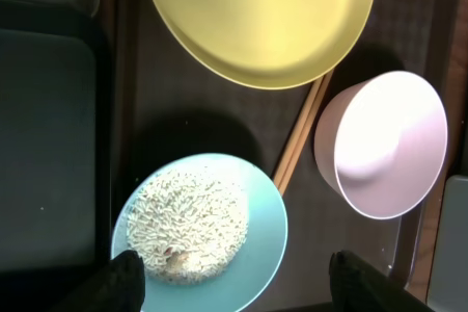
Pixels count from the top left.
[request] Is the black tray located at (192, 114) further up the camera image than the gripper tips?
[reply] Yep.
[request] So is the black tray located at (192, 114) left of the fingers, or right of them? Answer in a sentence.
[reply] The black tray located at (192, 114) lies to the gripper's left.
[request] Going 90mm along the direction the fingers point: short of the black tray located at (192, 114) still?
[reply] Yep
